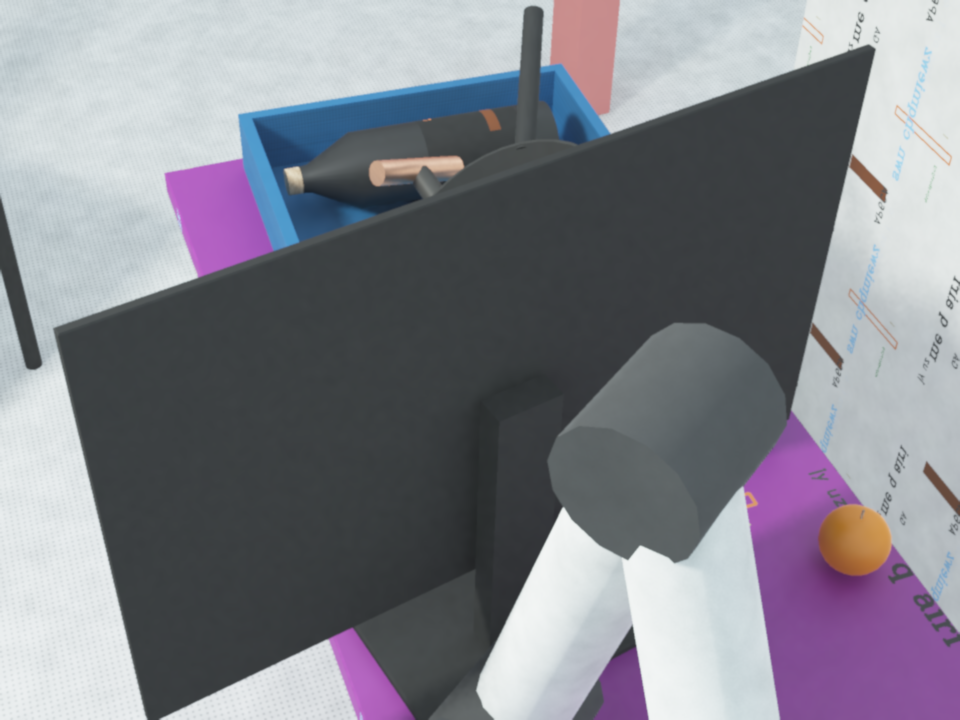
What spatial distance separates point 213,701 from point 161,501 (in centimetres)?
108.2

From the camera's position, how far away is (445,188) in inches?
58.31

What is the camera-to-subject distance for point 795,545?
1299mm

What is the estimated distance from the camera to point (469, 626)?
121.3 cm

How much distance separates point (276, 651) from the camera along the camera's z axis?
1076 mm

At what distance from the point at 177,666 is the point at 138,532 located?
15.0 cm

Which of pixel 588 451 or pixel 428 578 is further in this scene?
pixel 428 578

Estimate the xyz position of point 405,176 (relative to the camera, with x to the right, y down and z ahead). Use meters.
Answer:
(-0.079, -0.194, 1.521)

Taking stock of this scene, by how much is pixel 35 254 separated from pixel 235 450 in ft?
5.992

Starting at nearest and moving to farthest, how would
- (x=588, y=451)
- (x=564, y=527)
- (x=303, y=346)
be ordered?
1. (x=588, y=451)
2. (x=564, y=527)
3. (x=303, y=346)

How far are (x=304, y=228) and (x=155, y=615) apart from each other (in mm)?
724

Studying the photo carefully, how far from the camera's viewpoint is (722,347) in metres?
0.758

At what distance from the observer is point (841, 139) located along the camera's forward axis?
107.9cm

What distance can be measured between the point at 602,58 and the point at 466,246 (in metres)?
2.054

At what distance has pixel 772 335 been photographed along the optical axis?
3.907ft

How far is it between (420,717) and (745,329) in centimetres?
40.6

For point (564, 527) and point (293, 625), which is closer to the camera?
point (564, 527)

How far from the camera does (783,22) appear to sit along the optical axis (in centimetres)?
329.0

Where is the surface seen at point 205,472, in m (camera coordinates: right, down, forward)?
(-0.175, 0.072, 0.918)

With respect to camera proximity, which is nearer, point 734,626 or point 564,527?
point 734,626

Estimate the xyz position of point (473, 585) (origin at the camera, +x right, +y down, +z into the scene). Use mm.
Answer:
(-6, 195, 1245)

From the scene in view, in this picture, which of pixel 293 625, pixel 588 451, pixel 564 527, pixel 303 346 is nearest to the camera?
pixel 588 451

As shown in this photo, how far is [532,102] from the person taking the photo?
1.478 meters
